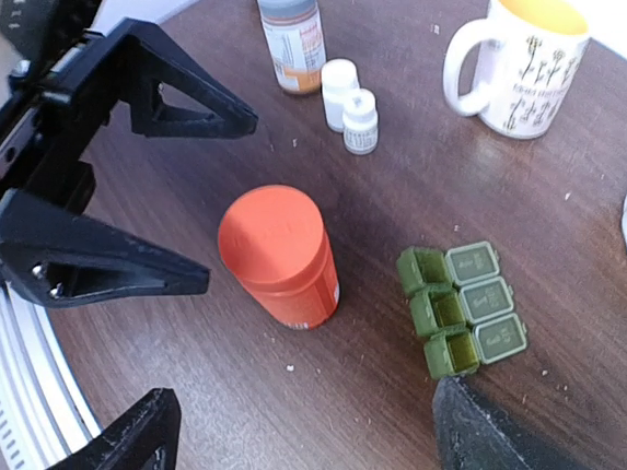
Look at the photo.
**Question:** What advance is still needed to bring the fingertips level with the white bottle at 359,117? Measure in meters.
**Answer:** 0.225 m

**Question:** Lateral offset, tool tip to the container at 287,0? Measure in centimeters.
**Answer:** left: 1.4 cm

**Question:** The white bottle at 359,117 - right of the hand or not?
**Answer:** yes

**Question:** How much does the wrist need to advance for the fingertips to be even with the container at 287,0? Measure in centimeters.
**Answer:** 26.1 cm

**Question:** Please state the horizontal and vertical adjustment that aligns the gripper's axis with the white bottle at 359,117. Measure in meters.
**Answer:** right: 0.043 m, up: 0.036 m

